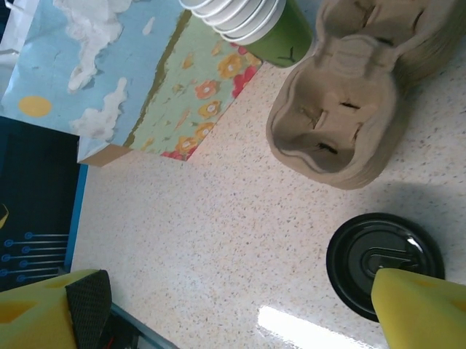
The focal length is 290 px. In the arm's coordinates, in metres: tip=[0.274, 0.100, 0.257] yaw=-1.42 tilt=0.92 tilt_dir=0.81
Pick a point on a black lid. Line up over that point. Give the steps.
Black lid: at (373, 241)
Where the gripper would land: (385, 255)
Gap right in the image ≈ -0.009 m
Gap up in the image ≈ 0.012 m
Image right, in the arm's axes = (cos(yaw), sin(yaw)) = (cos(-1.42), sin(-1.42)) = (0.150, -0.989)
Image up, in the arm's axes = (-sin(yaw), cos(yaw)) = (0.989, 0.150)
Move = gap right × image right + gap up × image up = -0.009 × (0.150, -0.989) + 0.012 × (0.989, 0.150) = (0.011, 0.011) m
Goal = tip + move = (0.274, 0.100) + (0.011, 0.011) = (0.285, 0.111) m
Length of the move = √(0.011² + 0.011²) = 0.016 m
Lined up before the move (within 0.02 m)? 0.016 < 0.02, so yes
